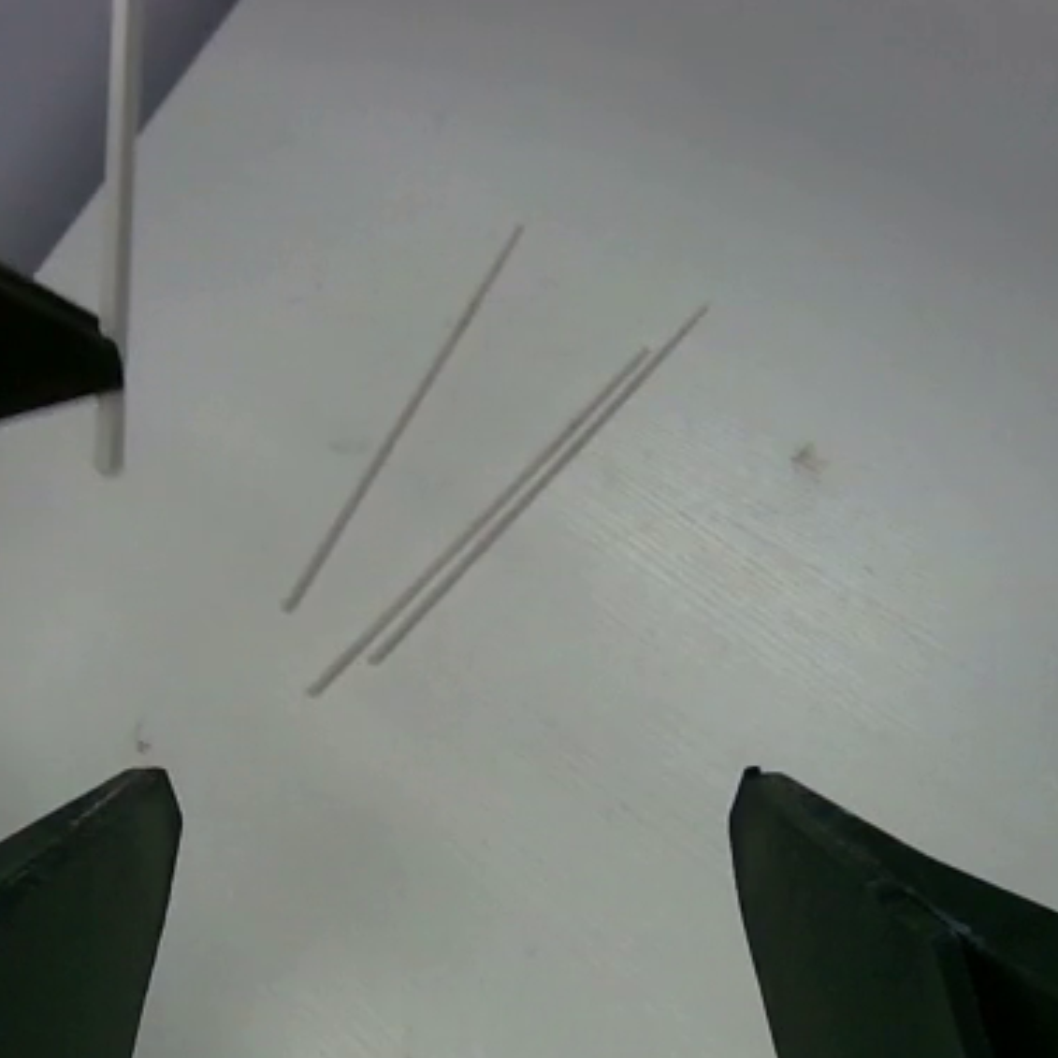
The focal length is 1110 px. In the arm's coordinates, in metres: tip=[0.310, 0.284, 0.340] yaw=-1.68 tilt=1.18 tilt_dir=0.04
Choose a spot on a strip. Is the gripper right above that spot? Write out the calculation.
Strip: at (486, 543)
Where the gripper would land: (742, 920)
Error right in the picture ≈ -0.106 m
Error up in the picture ≈ 0.179 m
Picture right, in the arm's axes = (cos(yaw), sin(yaw)) = (cos(-1.68), sin(-1.68)) = (-0.109, -0.994)
Picture up, in the arm's axes = (-sin(yaw), cos(yaw)) = (0.994, -0.109)
Move = error right × picture right + error up × picture up = -0.106 × (-0.109, -0.994) + 0.179 × (0.994, -0.109) = (0.189, 0.086) m
New position = tip + move = (0.310, 0.284) + (0.189, 0.086) = (0.499, 0.370) m
Distance to move = √(0.189² + 0.086²) = 0.208 m
Lined up (within 0.02 m)? 0.208 ≥ 0.02, so no
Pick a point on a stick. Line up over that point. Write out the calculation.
Stick: at (324, 551)
Where the gripper would land: (742, 920)
Error right in the picture ≈ -0.193 m
Error up in the picture ≈ 0.187 m
Picture right, in the arm's axes = (cos(yaw), sin(yaw)) = (cos(-1.68), sin(-1.68)) = (-0.109, -0.994)
Picture up, in the arm's axes = (-sin(yaw), cos(yaw)) = (0.994, -0.109)
Move = error right × picture right + error up × picture up = -0.193 × (-0.109, -0.994) + 0.187 × (0.994, -0.109) = (0.207, 0.171) m
New position = tip + move = (0.310, 0.284) + (0.207, 0.171) = (0.517, 0.455) m
Distance to move = √(0.207² + 0.171²) = 0.268 m
Lined up before moving (within 0.02 m)? 0.268 ≥ 0.02, so no
